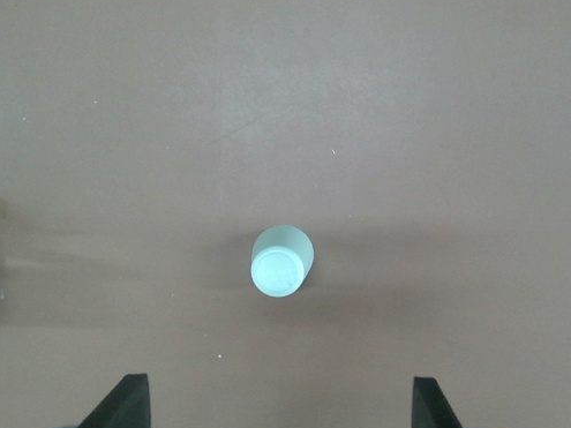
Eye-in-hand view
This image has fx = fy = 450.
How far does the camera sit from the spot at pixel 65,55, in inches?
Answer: 21.3
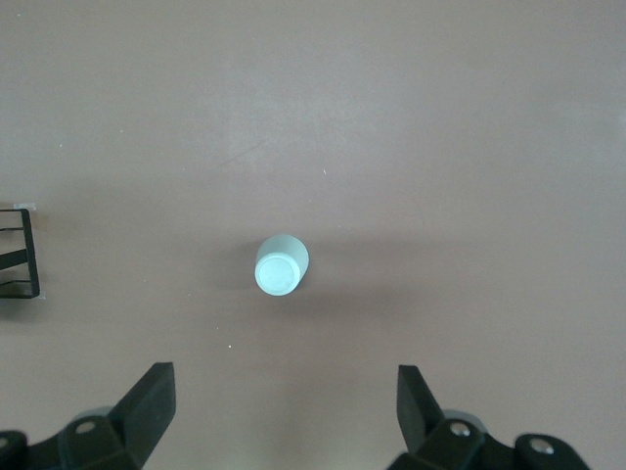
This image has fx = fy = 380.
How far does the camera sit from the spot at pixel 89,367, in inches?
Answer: 22.9
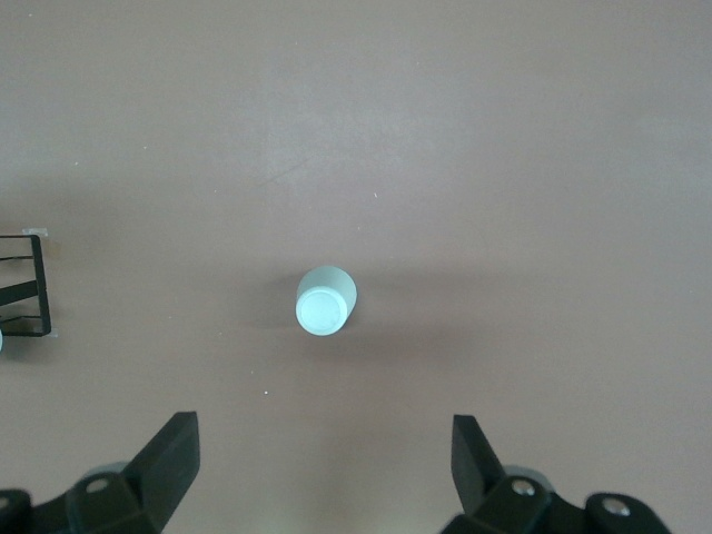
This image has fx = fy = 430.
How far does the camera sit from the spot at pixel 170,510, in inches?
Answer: 5.0
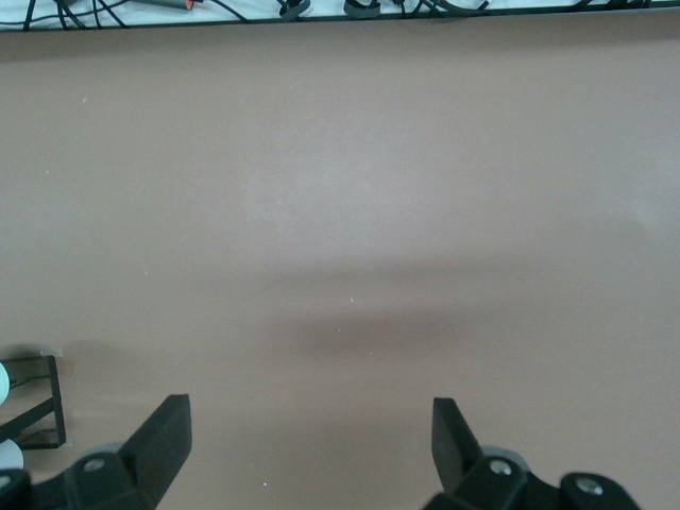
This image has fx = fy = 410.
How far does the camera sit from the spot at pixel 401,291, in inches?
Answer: 22.3
